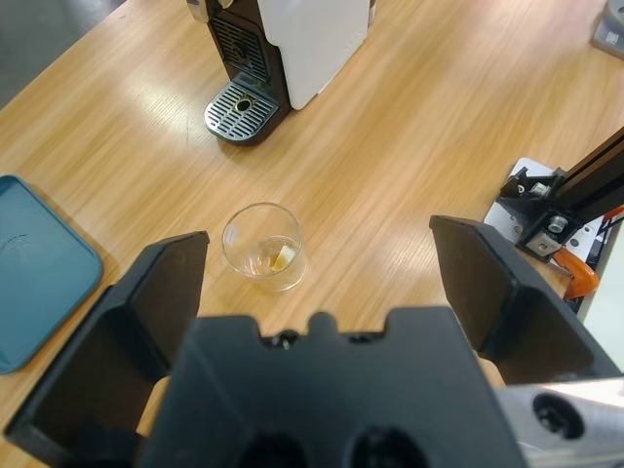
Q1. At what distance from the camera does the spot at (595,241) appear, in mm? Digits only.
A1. 318

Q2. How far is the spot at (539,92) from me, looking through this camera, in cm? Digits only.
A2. 38.9

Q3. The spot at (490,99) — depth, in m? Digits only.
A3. 0.389

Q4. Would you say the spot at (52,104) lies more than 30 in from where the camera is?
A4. No

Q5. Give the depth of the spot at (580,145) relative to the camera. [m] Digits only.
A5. 0.361

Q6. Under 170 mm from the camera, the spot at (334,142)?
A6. No

